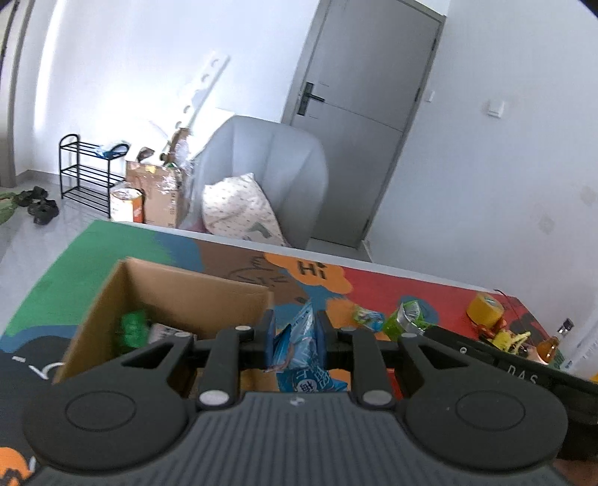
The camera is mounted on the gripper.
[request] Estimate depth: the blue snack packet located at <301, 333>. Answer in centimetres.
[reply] 13.7 cm
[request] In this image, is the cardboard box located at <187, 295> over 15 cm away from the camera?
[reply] yes
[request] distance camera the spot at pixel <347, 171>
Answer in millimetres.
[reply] 1950 mm
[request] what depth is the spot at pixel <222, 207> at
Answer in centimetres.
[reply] 90.0 cm
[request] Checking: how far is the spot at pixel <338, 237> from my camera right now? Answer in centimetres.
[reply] 223.7 cm
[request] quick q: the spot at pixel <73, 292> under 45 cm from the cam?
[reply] yes
